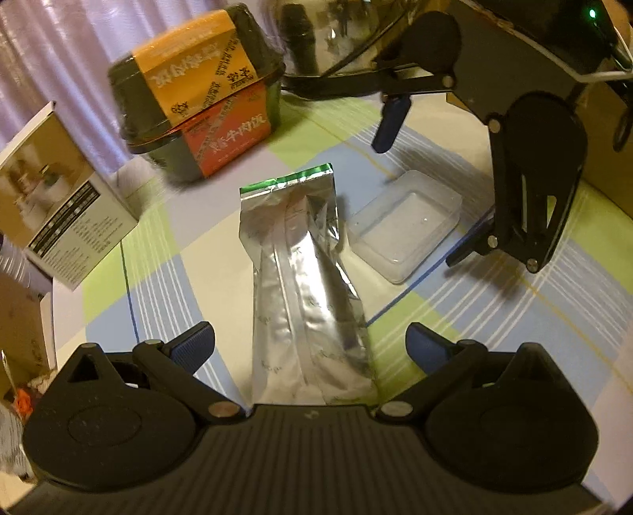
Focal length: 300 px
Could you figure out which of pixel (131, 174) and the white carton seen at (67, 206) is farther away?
pixel (131, 174)

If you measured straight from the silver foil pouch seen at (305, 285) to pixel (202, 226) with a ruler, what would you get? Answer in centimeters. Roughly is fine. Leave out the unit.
17

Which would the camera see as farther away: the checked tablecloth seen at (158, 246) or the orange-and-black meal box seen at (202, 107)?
checked tablecloth

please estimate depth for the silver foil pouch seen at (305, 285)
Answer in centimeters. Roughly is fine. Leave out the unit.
16

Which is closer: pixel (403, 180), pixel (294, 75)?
pixel (403, 180)

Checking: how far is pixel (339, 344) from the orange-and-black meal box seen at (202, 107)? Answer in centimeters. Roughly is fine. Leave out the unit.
25

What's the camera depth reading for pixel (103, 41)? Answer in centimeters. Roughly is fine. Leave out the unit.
72

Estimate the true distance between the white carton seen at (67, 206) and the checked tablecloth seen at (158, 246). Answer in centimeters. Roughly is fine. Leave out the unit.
12

